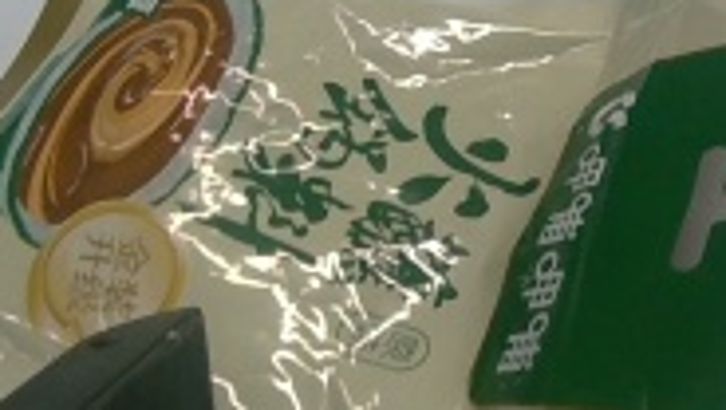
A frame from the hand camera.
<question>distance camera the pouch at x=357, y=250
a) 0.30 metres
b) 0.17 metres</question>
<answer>b) 0.17 metres</answer>
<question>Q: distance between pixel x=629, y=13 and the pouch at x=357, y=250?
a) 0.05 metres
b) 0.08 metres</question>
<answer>b) 0.08 metres</answer>
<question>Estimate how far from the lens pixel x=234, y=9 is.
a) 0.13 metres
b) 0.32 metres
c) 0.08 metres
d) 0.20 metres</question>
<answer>d) 0.20 metres</answer>
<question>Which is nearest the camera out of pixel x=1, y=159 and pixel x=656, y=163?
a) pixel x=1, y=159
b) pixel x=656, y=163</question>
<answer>b) pixel x=656, y=163</answer>
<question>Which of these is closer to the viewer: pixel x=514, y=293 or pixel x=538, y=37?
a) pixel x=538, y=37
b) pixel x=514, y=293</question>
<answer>b) pixel x=514, y=293</answer>
